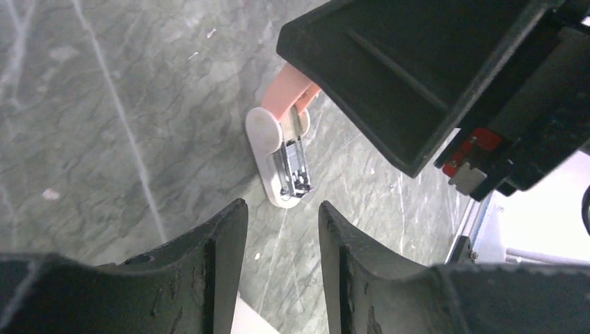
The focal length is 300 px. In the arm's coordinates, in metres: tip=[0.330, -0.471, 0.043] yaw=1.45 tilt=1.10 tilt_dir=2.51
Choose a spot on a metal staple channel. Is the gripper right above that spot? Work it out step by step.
Metal staple channel: pixel (293, 167)
Where the gripper would land: (242, 198)
Error right in the image ≈ 0.023 m
Error up in the image ≈ 0.019 m
Image right, in the arm's axes = (cos(yaw), sin(yaw)) = (cos(1.45), sin(1.45)) = (0.121, 0.993)
Image up, in the arm's axes = (-sin(yaw), cos(yaw)) = (-0.993, 0.121)
Move = error right * image right + error up * image up = 0.023 * (0.121, 0.993) + 0.019 * (-0.993, 0.121) = (-0.016, 0.025) m
New position = tip + move = (0.330, -0.471) + (-0.016, 0.025) = (0.314, -0.446) m
Distance to move = sqrt((-0.016)^2 + 0.025^2) = 0.030 m
Lined up (within 0.02 m)? 0.030 >= 0.02, so no
